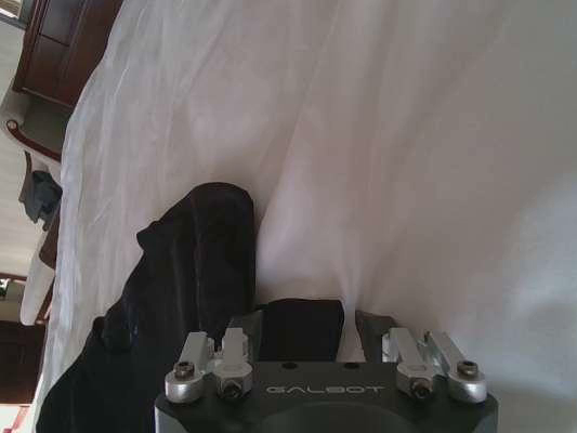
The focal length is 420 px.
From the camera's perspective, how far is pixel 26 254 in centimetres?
398.0

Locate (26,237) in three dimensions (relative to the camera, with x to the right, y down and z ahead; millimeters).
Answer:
(-2406, 195, 3861)

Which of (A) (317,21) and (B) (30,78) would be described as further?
(B) (30,78)

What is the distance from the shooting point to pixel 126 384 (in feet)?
1.371

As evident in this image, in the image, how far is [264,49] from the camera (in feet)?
1.185

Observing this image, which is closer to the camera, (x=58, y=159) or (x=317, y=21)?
(x=317, y=21)

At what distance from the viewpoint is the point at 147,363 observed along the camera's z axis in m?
0.389

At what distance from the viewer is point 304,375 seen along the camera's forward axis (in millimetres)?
128

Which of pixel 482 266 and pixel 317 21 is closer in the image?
pixel 482 266

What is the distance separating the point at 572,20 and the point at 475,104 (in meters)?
0.041

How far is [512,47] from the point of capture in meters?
0.167

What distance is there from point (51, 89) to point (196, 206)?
2848 millimetres

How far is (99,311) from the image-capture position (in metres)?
0.547

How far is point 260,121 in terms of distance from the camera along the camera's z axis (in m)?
0.338

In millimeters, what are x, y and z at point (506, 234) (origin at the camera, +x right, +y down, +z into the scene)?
(75, 6, 144)

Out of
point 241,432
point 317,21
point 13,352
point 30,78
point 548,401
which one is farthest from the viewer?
point 13,352

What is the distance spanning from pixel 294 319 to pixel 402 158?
9.9cm

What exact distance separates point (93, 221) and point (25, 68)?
2439 mm

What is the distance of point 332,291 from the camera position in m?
0.214

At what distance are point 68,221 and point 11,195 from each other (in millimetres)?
3233

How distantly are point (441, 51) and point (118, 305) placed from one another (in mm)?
410

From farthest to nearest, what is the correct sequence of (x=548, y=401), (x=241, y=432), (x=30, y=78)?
(x=30, y=78)
(x=548, y=401)
(x=241, y=432)

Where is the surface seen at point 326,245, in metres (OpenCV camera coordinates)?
(0.021, 0.016, 0.231)
